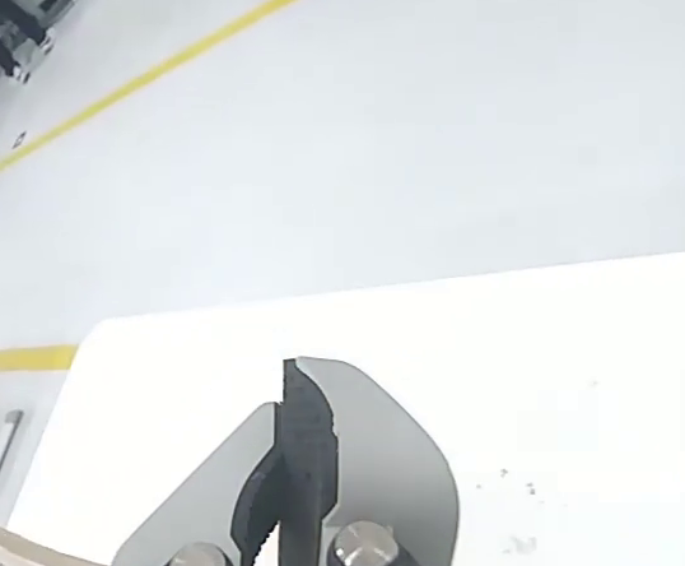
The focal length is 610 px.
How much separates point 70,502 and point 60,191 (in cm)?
260.6

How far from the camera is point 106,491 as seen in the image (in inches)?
23.84

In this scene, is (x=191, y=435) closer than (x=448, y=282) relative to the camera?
No

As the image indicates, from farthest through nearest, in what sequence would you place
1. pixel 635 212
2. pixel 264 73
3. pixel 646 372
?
pixel 264 73
pixel 635 212
pixel 646 372

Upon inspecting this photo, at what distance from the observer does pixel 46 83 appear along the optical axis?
4.011 meters

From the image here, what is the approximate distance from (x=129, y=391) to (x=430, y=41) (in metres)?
1.417

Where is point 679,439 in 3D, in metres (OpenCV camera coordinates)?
(0.184, 0.084, 0.335)

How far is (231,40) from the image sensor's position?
8.458ft

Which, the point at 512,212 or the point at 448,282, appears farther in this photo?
the point at 512,212

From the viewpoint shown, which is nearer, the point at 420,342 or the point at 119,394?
the point at 420,342

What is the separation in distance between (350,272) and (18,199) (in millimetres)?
2543

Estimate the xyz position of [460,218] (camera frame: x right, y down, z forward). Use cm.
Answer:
(24.0, -13.4, 138.0)

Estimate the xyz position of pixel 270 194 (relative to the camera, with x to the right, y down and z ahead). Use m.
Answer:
(-0.227, -0.254, 1.856)

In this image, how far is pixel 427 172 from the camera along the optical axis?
1.519m

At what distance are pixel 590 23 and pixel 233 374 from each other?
1.269m

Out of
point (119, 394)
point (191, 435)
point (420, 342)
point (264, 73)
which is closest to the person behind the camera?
point (420, 342)

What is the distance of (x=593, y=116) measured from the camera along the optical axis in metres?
1.323

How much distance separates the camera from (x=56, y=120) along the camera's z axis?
3481 mm

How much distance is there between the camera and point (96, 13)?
13.249 feet

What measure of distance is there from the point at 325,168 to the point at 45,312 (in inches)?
53.88

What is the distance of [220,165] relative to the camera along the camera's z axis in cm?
212.4

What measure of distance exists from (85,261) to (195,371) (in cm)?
196.5

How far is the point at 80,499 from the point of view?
24.49 inches
